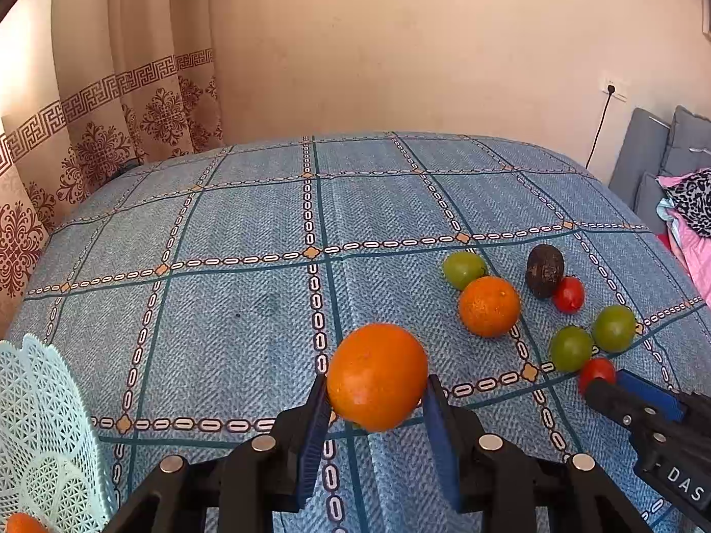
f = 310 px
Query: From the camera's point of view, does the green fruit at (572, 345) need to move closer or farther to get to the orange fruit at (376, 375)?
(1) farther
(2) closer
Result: 2
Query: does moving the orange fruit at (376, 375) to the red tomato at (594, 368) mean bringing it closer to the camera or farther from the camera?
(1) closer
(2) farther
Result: 2
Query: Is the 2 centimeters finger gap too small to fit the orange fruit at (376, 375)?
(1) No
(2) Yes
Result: 2
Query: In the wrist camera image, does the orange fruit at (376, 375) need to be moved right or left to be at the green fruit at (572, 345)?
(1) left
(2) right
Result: 2
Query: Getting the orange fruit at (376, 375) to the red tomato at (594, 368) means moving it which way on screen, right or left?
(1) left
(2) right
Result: 2
